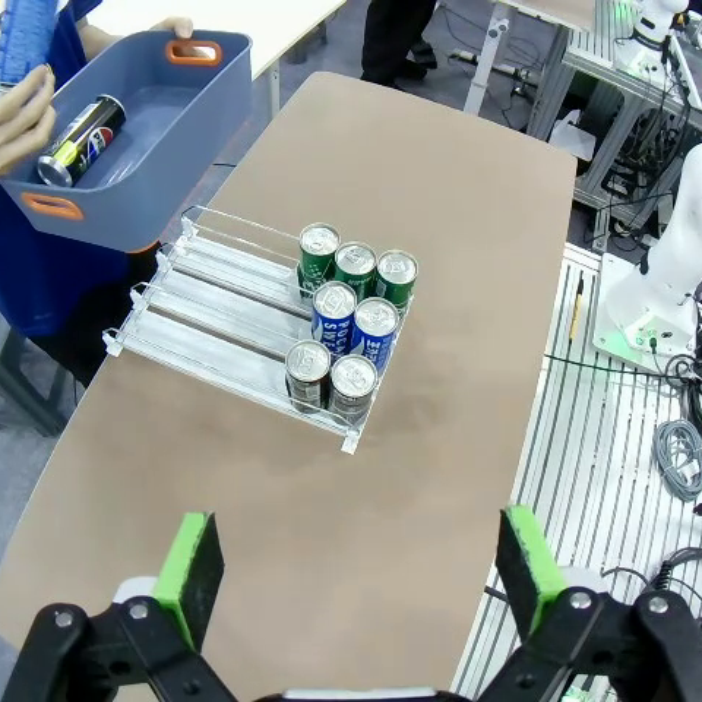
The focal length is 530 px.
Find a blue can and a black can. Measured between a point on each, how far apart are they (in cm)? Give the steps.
Blue can: pixel (334, 299), depth ≈ 60.9 cm
Black can: pixel (89, 132), depth ≈ 49.1 cm
Difference across the image ≈ 32.2 cm
Depth difference = 60.9 - 49.1 = 11.8 cm
Straight-line distance = √(difference across the image² + depth difference²) = √(32.2² + 11.8²) = 34.3 cm
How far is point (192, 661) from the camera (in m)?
0.085
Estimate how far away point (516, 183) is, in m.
0.928
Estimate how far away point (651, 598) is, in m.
0.093
